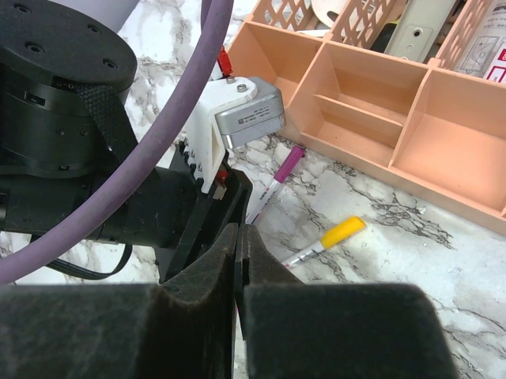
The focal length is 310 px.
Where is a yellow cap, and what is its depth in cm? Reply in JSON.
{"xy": [353, 224], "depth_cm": 27.1}
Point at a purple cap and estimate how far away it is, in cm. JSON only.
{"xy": [297, 151], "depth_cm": 31.1}
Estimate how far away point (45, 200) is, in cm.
16.1
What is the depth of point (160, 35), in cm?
45.6
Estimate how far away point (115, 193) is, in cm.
10.3
